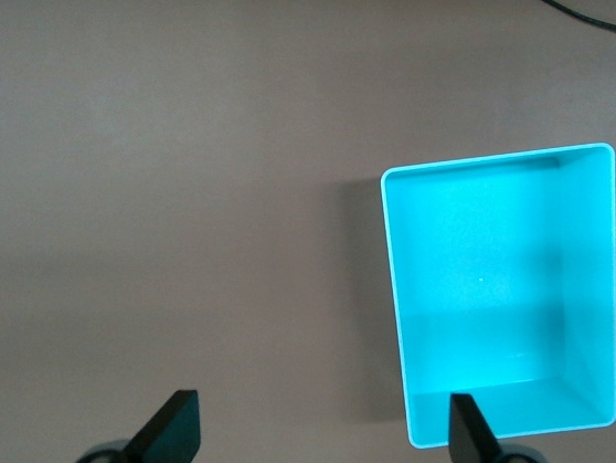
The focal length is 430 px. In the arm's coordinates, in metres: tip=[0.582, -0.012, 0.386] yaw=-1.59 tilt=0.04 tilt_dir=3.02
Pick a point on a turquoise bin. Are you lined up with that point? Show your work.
Turquoise bin: at (501, 240)
Going straight down, the gripper lands at: (345, 248)
Offset right in the picture ≈ 0.197 m
Offset up in the picture ≈ 0.009 m
Picture right, in the arm's axes = (cos(yaw), sin(yaw)) = (cos(-1.59), sin(-1.59)) = (-0.019, -1.000)
Picture up, in the arm's axes = (-sin(yaw), cos(yaw)) = (1.000, -0.019)
Move = offset right * picture right + offset up * picture up = 0.197 * (-0.019, -1.000) + 0.009 * (1.000, -0.019) = (0.005, -0.197) m
Target = tip + move = (0.582, -0.012) + (0.005, -0.197) = (0.587, -0.209) m
Distance to move = sqrt(0.005^2 + (-0.197)^2) = 0.197 m
Lined up (within 0.02 m)? 0.197 >= 0.02, so no
